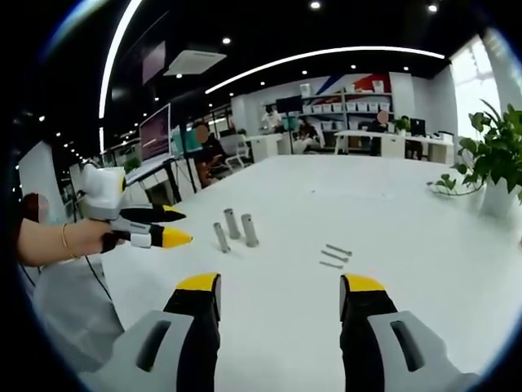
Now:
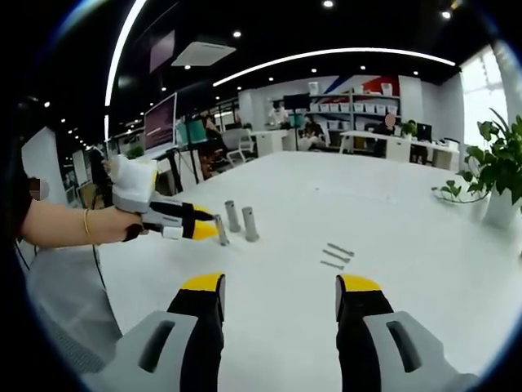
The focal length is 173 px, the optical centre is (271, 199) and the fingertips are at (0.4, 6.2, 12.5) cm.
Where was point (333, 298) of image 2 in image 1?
[336, 298]
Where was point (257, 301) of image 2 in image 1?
[258, 304]
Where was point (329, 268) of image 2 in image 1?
[328, 269]
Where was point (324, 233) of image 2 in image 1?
[321, 235]
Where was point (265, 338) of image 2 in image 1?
[266, 339]
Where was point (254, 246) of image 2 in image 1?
[254, 251]
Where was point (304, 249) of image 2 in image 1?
[303, 251]
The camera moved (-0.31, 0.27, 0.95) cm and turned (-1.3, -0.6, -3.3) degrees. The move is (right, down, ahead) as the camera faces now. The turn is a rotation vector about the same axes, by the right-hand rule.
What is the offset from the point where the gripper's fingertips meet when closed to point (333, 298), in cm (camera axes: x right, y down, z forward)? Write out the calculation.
Match in image 1: (336, 298)
Lens distortion: too large to triangulate
Depth by eye ≈ 19.0 cm
Right of the camera ≈ 8.0 cm
Down from the camera ≈ 13.0 cm
Offset = (right, down, depth) - fingertips = (8.0, 13.0, 19.0) - (0.4, 6.2, 12.5) = (7.6, 6.8, 6.5) cm
Between the fingers? no
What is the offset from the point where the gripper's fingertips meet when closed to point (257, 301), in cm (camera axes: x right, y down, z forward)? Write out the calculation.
Match in image 1: (258, 304)
Lens distortion: too large to triangulate
Depth by eye ≈ 20.0 cm
Right of the camera ≈ -1.9 cm
Down from the camera ≈ 13.5 cm
Offset = (right, down, depth) - fingertips = (-1.9, 13.5, 20.0) - (0.4, 6.2, 12.5) = (-2.3, 7.3, 7.5) cm
Between the fingers? no
